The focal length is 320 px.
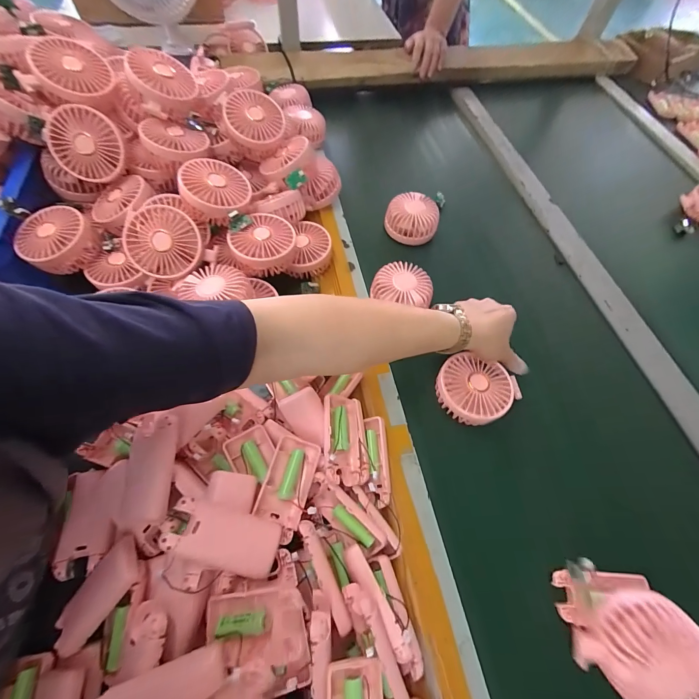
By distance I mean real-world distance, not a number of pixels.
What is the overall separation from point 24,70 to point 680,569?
104.3 cm

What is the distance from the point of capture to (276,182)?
500 millimetres

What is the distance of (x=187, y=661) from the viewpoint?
240 millimetres

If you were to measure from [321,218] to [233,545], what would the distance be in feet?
1.627

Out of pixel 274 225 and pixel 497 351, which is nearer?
pixel 497 351

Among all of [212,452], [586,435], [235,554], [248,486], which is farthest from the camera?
[586,435]

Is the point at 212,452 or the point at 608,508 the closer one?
the point at 212,452

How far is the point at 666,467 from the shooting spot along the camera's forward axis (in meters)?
0.456

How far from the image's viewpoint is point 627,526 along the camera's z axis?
449 millimetres

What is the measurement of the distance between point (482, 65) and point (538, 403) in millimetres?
785

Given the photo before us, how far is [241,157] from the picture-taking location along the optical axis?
556 millimetres

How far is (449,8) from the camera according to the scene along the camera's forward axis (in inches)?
29.65

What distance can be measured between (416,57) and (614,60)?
1.643ft

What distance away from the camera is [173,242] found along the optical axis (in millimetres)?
404

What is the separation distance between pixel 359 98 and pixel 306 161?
0.410m

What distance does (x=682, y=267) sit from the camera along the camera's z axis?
64.4 cm

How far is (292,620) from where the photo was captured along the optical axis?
0.780 ft

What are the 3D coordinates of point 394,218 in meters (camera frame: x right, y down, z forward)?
(0.074, -0.215, 0.531)

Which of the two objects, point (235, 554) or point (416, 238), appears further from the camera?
point (416, 238)

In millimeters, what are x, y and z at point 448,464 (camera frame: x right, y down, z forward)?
(181, 212, 595)

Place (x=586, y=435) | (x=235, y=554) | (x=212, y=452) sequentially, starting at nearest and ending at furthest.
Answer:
(x=235, y=554)
(x=212, y=452)
(x=586, y=435)

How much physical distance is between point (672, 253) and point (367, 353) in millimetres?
737

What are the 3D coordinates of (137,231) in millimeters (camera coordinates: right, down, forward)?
(-259, -144, 395)
